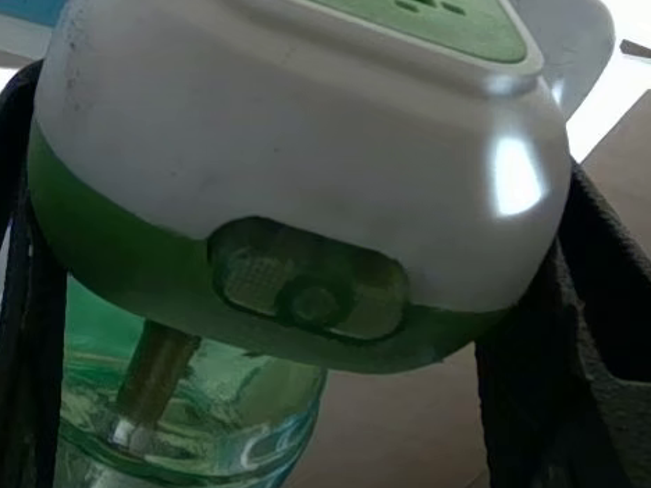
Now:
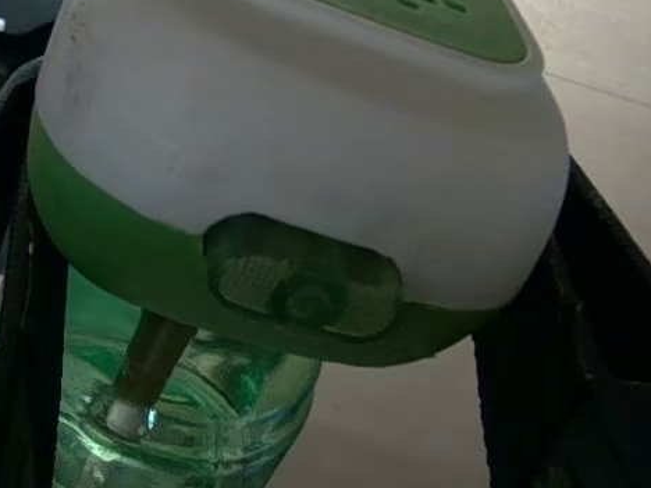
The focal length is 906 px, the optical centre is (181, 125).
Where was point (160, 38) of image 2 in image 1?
moved
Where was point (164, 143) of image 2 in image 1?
moved
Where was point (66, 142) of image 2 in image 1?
on the gripper
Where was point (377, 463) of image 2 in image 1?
hidden
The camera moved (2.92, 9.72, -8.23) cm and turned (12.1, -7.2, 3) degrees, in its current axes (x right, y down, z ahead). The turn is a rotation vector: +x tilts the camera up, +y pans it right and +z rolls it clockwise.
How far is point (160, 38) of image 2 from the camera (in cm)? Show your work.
Match in image 1: it moved, so can't triangulate
Depth ≈ 8.3 cm
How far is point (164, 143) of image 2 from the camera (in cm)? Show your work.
Match in image 1: it moved, so can't triangulate
Depth ≈ 8.2 cm
